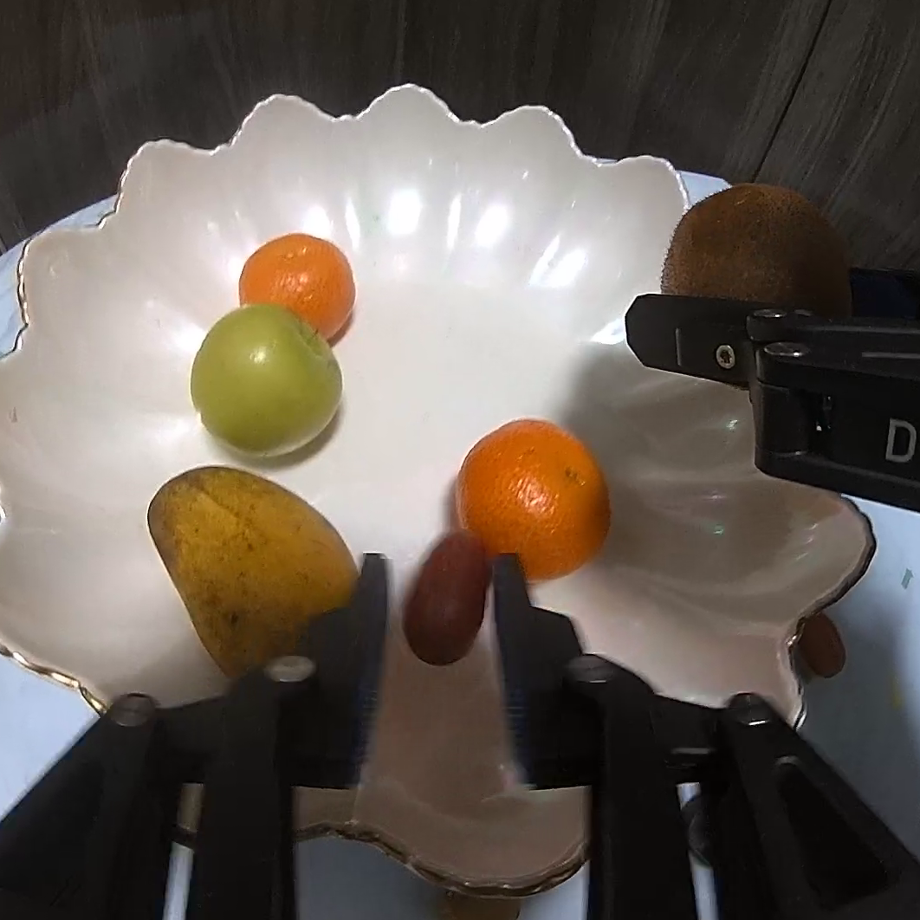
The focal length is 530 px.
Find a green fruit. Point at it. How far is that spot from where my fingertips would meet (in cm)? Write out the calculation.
Where the fingertips would meet: at (438, 571), depth ≈ 13.1 cm
Green fruit: at (265, 379), depth ≈ 14.5 cm
Ahead = object depth − fingertip depth = 14.5 − 13.1 = 1.4 cm
Right of the fingertips ≈ -4.9 cm
Down from the fingertips ≈ -5.0 cm
Straight-line distance = √(ahead² + right² + down²) = √(1.4² + (-4.9)² + (-5.0)²) = 7.1 cm
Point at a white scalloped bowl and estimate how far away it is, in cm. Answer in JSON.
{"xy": [501, 253], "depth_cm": 23.4}
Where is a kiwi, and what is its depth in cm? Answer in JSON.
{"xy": [751, 242], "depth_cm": 10.5}
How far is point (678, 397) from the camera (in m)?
0.19
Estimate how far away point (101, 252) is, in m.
0.16
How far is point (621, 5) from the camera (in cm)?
30.7
